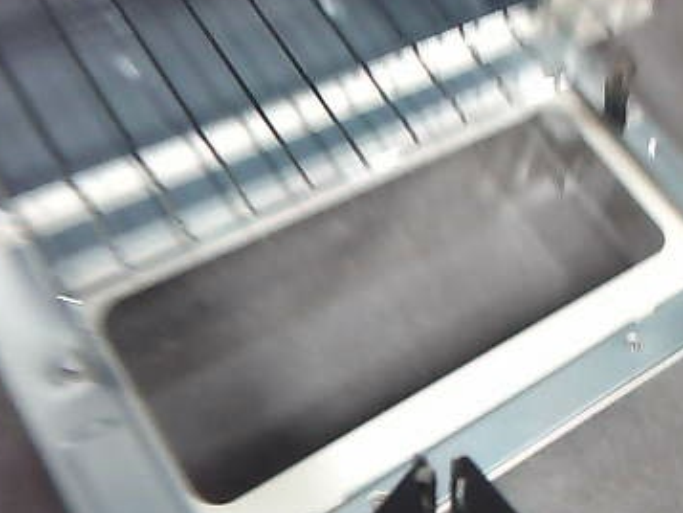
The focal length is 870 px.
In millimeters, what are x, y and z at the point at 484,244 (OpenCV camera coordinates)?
(67, -6, 399)

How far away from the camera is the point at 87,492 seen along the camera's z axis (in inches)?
11.23

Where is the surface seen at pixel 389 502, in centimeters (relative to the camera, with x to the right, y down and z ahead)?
(0.6, 3.0, 10.4)

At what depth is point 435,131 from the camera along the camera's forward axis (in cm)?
41.7

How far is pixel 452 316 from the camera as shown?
378 millimetres

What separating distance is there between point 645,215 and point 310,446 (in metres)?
0.200

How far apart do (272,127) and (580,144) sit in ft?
0.549

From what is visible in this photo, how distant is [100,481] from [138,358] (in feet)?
0.254

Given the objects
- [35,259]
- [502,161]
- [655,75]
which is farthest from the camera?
[655,75]

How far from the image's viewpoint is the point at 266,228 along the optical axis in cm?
38.4

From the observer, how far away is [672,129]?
1.468 feet

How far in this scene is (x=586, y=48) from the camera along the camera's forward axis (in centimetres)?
46.8

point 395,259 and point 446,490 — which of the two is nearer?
point 446,490

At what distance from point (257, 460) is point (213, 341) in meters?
0.054

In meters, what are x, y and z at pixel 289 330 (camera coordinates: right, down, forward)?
(-0.021, 0.031, 0.369)

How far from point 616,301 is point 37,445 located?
234 mm

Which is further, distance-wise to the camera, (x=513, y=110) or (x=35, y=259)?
(x=513, y=110)

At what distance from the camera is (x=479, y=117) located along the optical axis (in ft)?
1.414

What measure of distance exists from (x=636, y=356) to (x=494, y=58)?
6.13 inches

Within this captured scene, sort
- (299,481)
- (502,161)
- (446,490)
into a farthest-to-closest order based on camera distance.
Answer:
(502,161)
(299,481)
(446,490)

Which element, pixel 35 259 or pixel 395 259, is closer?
pixel 35 259

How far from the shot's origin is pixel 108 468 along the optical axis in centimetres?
29.0

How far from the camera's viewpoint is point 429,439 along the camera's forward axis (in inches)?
12.18
